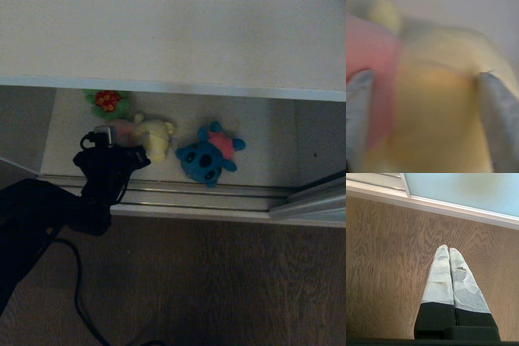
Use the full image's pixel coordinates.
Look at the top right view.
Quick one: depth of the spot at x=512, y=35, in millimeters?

Depth: 313 mm.

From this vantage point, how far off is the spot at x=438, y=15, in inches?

Close to 10 in.

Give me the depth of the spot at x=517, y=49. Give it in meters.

0.31 m.

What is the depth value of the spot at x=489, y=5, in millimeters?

314 mm.

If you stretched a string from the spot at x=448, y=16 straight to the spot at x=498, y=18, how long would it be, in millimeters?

About 75 mm, straight-line.

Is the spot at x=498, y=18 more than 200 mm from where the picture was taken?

Yep

